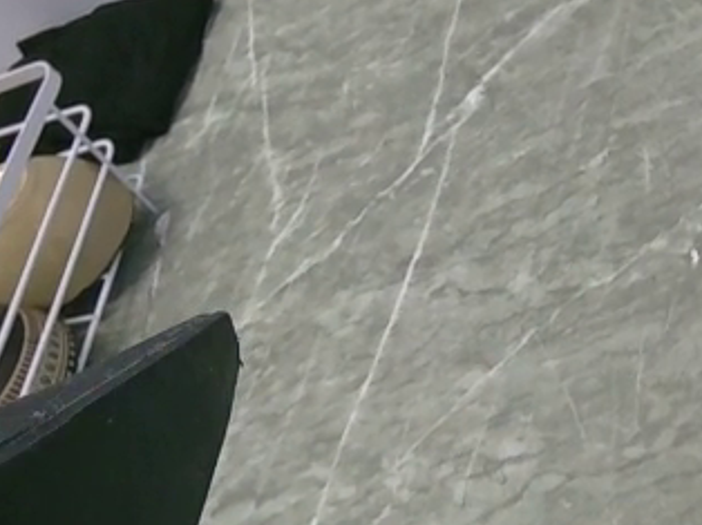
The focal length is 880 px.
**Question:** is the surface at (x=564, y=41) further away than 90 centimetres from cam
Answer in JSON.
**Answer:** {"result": false}

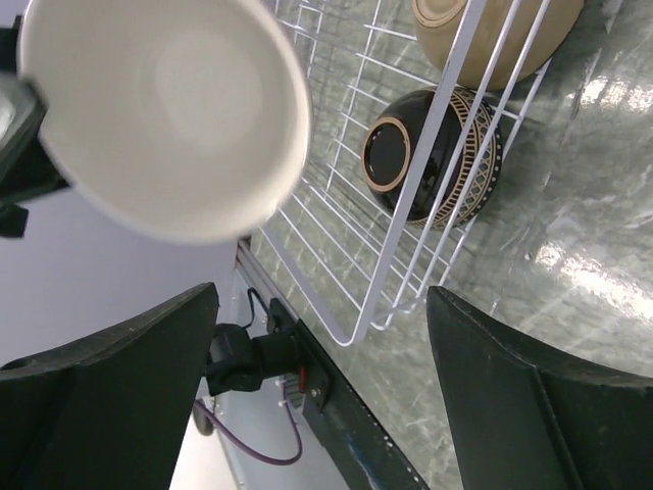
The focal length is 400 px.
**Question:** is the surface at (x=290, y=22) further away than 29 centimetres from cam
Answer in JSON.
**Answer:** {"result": true}

